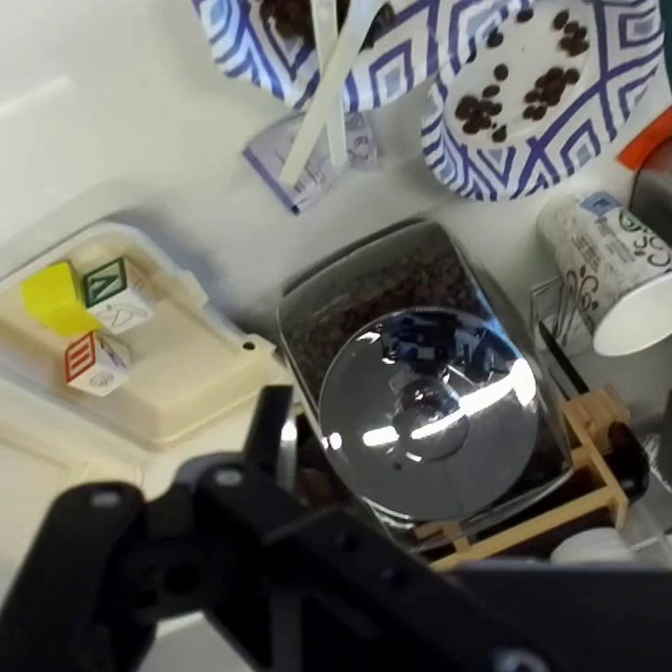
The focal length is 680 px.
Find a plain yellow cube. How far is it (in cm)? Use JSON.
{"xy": [59, 299], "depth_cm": 41.6}
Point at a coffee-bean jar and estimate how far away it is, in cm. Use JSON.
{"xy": [421, 392], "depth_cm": 42.5}
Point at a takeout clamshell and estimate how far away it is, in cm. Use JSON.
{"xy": [183, 368], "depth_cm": 53.3}
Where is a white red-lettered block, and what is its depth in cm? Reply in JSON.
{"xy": [98, 363], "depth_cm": 45.4}
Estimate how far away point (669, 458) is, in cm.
15.6
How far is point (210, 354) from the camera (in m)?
0.528
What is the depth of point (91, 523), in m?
0.101
